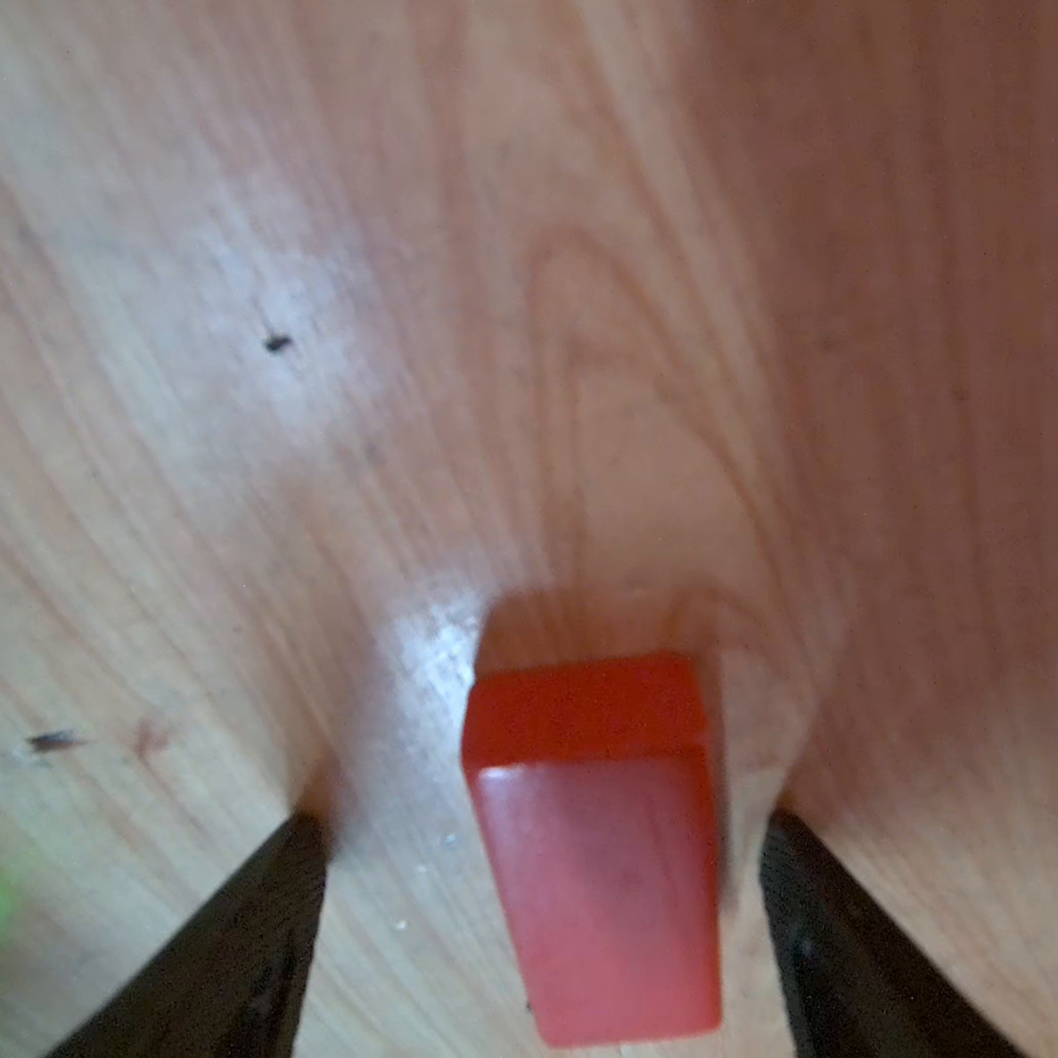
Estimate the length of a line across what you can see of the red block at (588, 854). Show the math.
Real size ≈ 2.9 cm
Edges: (491, 866), (716, 839)
Size in pixels = √((716 − 491)² + (866 − 839)²) = 227 px
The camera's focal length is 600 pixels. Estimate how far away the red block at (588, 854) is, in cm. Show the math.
Distance from the camera = focal length × real size ÷ size in pixels = 600 × 2.9 ÷ 227 = 7.7 cm
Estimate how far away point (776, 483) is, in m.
0.068
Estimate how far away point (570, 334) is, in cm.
6.1
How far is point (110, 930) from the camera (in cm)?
10.4
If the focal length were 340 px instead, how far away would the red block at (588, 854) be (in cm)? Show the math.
Distance from the camera = focal length × real size ÷ size in pixels = 340 × 2.9 ÷ 227 = 4.3 cm
